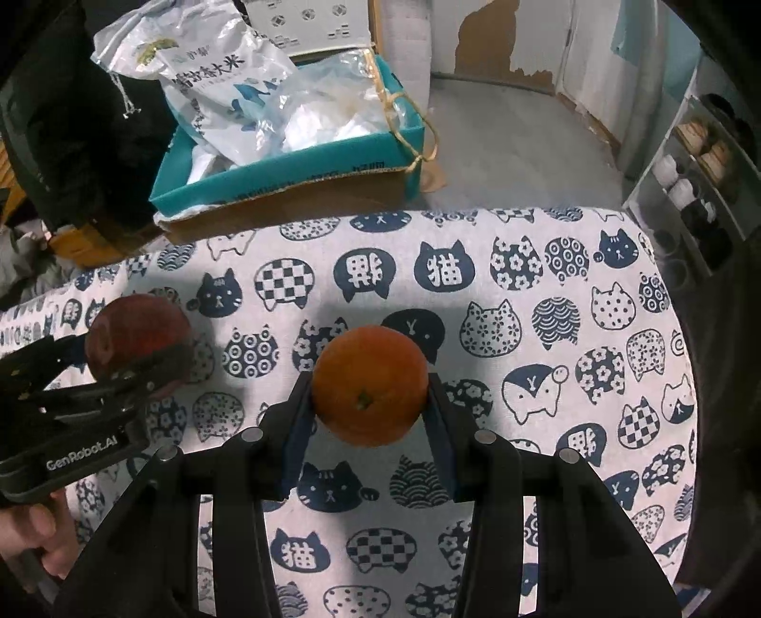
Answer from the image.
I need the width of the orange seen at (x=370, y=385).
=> 4.1 cm
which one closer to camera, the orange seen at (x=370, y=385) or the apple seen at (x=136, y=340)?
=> the orange
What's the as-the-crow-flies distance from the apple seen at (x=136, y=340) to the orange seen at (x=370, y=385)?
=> 12.5 cm
